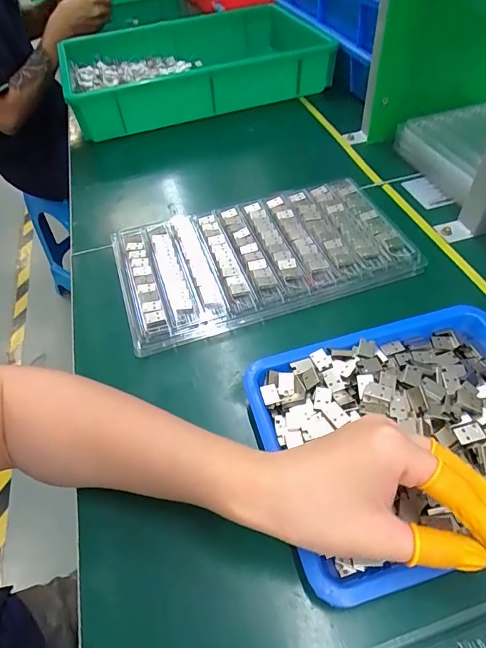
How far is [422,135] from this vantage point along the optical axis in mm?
539

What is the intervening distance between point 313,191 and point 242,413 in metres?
0.285

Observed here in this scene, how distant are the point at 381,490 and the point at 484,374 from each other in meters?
0.180

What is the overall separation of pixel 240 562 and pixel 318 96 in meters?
0.711

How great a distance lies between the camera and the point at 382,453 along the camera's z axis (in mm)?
199

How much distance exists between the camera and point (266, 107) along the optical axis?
68.2 centimetres

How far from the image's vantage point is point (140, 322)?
14.65 inches

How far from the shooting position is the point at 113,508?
0.954 feet

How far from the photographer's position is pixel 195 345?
38.6cm

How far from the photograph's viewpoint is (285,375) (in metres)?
0.320

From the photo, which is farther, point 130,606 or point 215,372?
point 215,372

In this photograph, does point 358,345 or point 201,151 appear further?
point 201,151

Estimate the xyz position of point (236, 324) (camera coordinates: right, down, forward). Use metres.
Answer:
(-0.006, 0.000, 0.385)

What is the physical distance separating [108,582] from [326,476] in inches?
6.79

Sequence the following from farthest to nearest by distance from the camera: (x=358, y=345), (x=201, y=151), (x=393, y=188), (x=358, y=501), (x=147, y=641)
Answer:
(x=201, y=151) > (x=393, y=188) > (x=358, y=345) > (x=147, y=641) > (x=358, y=501)

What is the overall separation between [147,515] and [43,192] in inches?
41.51

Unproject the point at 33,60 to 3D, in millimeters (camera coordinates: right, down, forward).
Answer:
(-442, -554, 863)

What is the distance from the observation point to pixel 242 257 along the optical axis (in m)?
0.424

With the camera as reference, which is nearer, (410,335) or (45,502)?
(410,335)

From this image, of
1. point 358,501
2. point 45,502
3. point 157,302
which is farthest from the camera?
point 45,502

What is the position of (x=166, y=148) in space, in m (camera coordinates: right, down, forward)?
(-0.125, -0.287, 0.671)

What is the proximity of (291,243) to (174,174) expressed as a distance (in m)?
0.276

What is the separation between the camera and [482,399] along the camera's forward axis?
1.000 ft
